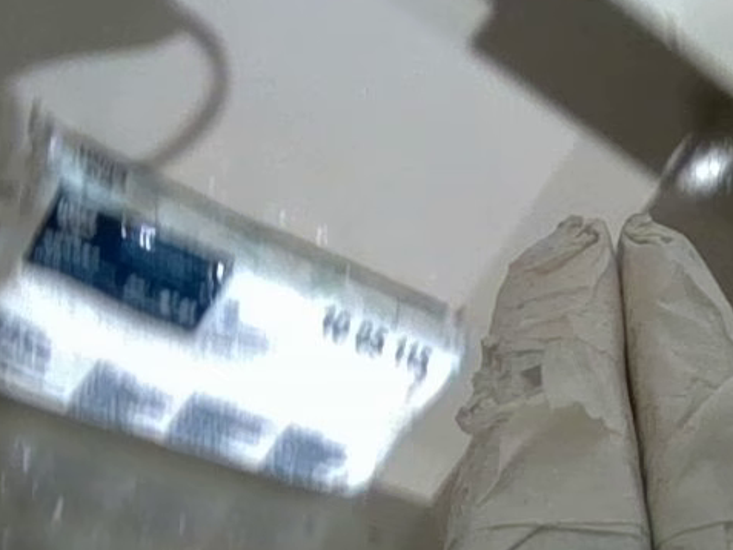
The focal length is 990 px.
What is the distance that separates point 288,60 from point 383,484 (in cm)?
23.2

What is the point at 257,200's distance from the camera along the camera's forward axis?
0.449 m

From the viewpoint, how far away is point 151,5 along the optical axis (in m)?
0.404

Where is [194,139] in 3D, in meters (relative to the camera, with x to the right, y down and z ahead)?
(-0.069, -0.056, 0.431)

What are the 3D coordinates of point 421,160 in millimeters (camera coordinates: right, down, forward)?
(27, -52, 460)

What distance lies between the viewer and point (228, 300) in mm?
419

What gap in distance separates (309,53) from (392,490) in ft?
0.780

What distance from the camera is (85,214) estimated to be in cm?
38.6

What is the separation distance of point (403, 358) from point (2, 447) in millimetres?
166

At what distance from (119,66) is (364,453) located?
20.0 cm

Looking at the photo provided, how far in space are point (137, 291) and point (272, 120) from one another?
3.63 inches

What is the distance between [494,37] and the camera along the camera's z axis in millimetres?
441

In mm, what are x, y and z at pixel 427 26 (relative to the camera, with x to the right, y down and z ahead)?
(28, -107, 432)

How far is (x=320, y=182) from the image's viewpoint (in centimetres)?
45.3

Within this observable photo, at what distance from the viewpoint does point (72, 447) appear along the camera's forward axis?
430mm

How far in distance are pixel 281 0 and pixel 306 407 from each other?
17.4 centimetres

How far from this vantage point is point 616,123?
47.3cm

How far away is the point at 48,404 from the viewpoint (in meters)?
0.430
